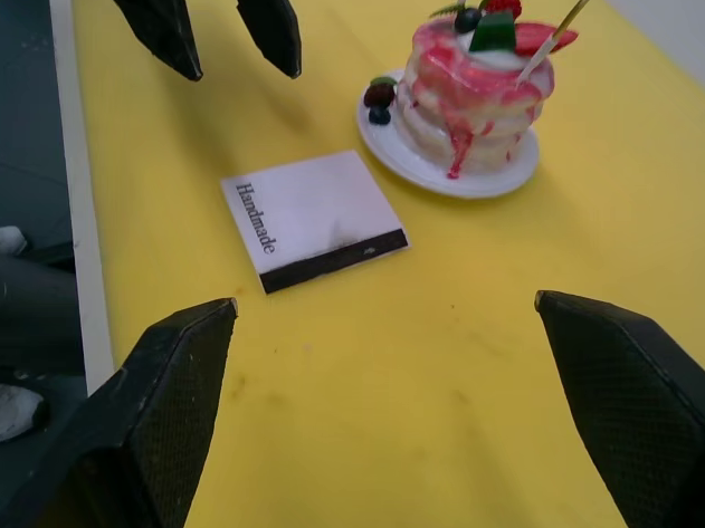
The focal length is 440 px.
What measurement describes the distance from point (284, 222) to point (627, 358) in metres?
0.19

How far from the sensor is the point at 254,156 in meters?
0.26

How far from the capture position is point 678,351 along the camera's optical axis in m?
0.07

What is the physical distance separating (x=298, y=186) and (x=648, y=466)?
0.22 m

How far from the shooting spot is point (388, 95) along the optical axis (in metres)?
0.28

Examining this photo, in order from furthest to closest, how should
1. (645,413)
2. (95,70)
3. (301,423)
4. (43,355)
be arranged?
(43,355) → (95,70) → (301,423) → (645,413)

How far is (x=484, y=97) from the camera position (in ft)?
0.74

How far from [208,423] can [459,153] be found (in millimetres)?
211

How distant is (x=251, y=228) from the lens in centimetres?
23.5

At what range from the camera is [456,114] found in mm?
234

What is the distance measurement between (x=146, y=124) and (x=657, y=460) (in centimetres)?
29.2

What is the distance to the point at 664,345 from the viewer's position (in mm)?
69

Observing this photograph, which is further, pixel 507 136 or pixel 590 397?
pixel 507 136

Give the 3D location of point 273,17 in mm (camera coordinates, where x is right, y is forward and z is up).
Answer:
(-43, 233, 135)

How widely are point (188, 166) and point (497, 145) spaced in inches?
7.12

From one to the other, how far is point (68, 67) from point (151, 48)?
0.15 m

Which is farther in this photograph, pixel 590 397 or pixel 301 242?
pixel 301 242

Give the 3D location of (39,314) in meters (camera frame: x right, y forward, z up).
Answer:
(-0.275, 0.376, -0.044)

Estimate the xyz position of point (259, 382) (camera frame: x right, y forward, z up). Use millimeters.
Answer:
(-42, 196, -54)

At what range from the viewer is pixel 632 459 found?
0.07 m

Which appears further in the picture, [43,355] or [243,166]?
[43,355]

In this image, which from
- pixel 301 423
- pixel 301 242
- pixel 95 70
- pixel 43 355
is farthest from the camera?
pixel 43 355

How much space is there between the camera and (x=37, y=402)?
817 mm
